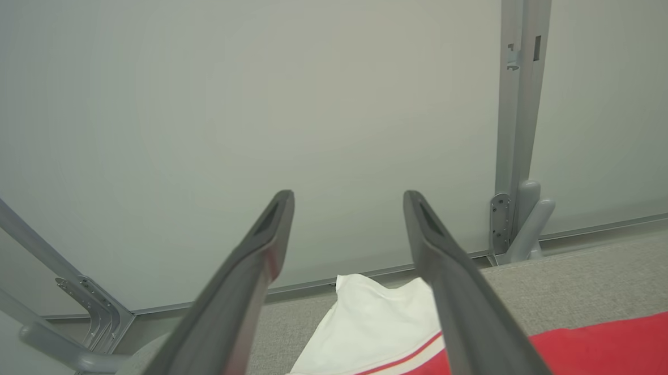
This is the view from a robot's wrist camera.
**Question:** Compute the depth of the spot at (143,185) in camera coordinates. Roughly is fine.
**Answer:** 17 in

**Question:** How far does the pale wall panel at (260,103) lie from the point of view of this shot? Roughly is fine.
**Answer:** 14 in

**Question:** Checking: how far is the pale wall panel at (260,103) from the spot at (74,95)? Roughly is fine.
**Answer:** 10 in

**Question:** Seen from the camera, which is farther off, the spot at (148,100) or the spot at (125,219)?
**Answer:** the spot at (125,219)

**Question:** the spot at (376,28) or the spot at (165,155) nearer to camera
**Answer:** the spot at (376,28)

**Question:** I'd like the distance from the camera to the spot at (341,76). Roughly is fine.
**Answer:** 13 in

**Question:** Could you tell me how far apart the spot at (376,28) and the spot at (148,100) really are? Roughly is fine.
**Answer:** 12 in

